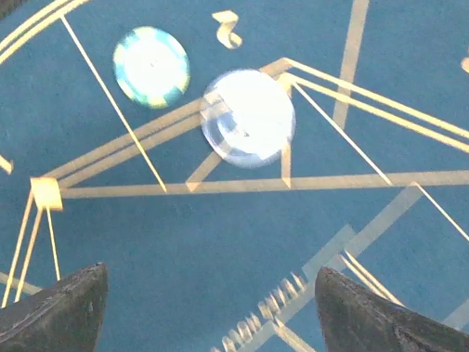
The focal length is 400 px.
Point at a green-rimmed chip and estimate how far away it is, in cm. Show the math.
Position in the image: (150, 67)
Opposite edges: (122, 38), (180, 96)
Size in the image = √((180 − 122)² + (96 − 38)²) = 82 px
Actual size ≈ 4.3 cm
Distance = focal length × actual size / size in the image = 400 × 4.3 / 82 = 21.0 cm
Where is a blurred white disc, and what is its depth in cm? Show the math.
Position in the image: (247, 116)
Opposite edges: (247, 69), (247, 167)
Size in the image = 167 − 69 = 98 px
Actual size ≈ 5.4 cm
Distance = focal length × actual size / size in the image = 400 × 5.4 / 98 = 22.0 cm
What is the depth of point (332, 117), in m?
0.227
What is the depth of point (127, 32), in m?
0.214
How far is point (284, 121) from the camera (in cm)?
22.7
